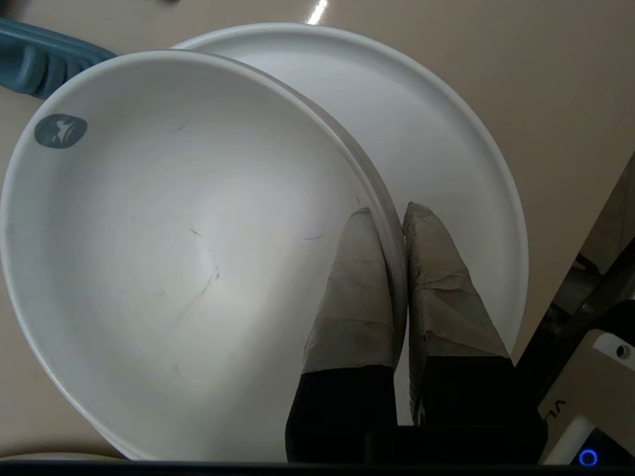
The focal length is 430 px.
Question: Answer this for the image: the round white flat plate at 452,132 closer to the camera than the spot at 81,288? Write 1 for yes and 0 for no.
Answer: 0

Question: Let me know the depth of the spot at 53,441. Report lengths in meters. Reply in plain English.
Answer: The range from the camera to the spot at 53,441 is 0.228 m.

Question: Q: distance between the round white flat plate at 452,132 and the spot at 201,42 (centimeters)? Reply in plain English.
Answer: From the round white flat plate at 452,132 to the spot at 201,42 it is 12.8 cm.

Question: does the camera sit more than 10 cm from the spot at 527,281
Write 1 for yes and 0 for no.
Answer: 1

